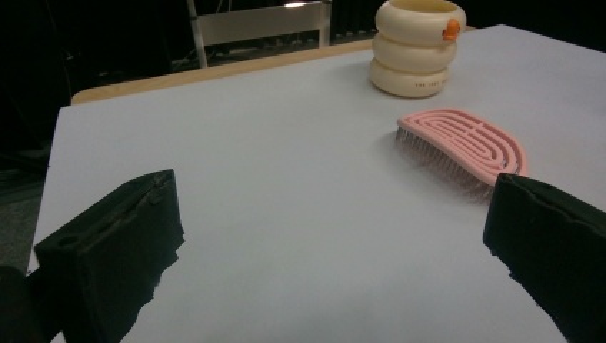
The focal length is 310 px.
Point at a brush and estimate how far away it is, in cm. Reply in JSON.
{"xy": [446, 137], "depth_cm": 26.5}
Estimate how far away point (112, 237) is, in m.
0.06
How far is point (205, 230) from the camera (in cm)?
23.2
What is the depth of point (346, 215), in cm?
24.4
